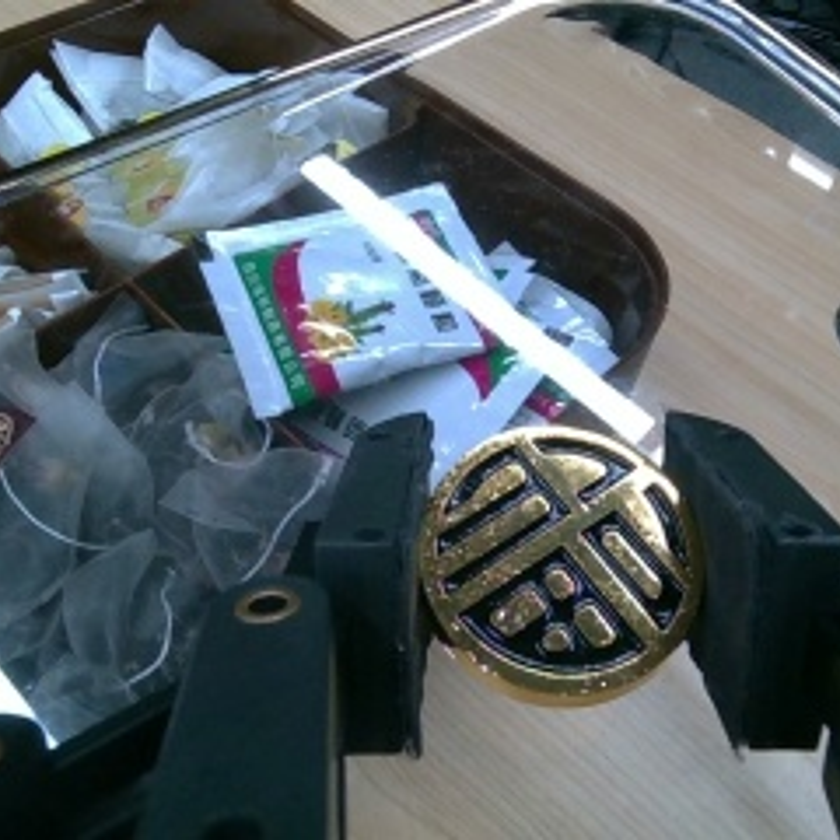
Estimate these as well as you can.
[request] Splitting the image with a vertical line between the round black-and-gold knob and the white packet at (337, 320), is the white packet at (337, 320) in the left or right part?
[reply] left
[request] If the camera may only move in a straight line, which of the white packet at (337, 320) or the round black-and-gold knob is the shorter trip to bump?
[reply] the round black-and-gold knob
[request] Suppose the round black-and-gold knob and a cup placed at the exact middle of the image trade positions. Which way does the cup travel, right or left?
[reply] right
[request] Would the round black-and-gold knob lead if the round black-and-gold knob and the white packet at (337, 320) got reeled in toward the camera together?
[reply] yes
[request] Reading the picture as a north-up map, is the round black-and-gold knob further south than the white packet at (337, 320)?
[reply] yes
